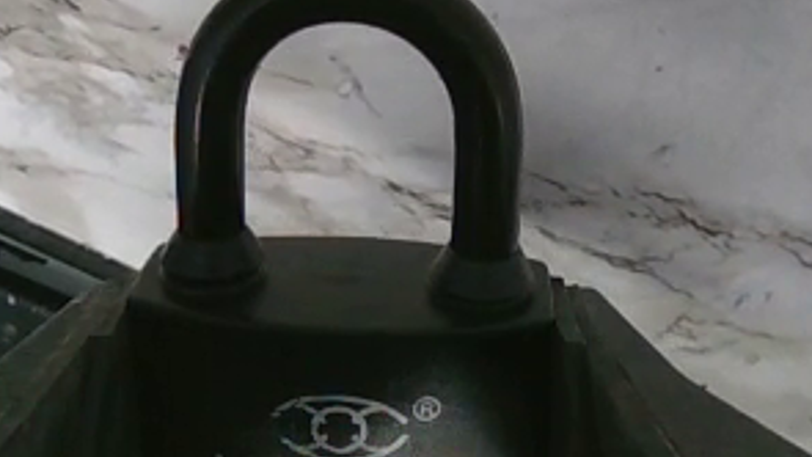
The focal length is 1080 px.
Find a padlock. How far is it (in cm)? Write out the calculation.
Location: (342, 392)
Opposite edges: (130, 295), (551, 295)
Size in the image = 551 - 130 = 421 px
Real size ≈ 5.2 cm
Depth = focal length · real size / size in the image = 1080 · 5.2 / 421 = 13.3 cm
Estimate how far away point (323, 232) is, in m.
0.282
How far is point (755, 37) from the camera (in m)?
0.234
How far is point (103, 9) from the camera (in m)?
0.242
